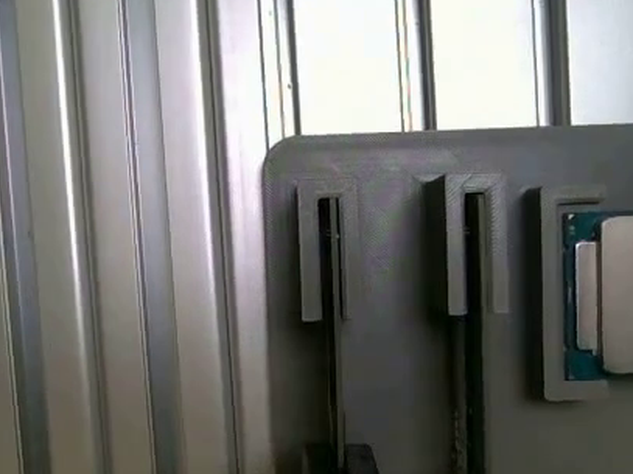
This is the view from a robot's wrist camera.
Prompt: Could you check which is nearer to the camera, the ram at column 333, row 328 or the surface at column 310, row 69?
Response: The ram at column 333, row 328.

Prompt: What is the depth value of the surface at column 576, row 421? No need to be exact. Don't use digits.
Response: Seventeen centimetres.

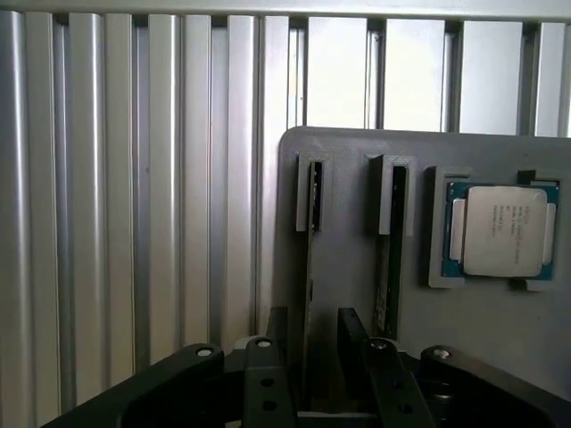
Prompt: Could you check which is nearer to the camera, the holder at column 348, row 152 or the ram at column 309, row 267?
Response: The ram.

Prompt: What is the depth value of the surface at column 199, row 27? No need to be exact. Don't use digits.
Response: Eighteen centimetres.

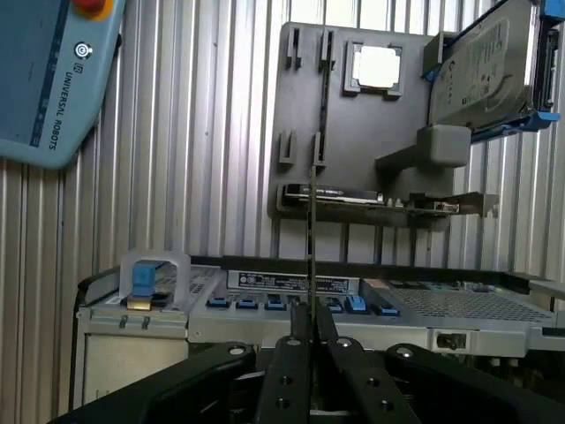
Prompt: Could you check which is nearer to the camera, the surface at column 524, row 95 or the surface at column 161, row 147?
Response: The surface at column 524, row 95.

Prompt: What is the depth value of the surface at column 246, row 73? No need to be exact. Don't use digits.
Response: Thirty-nine centimetres.

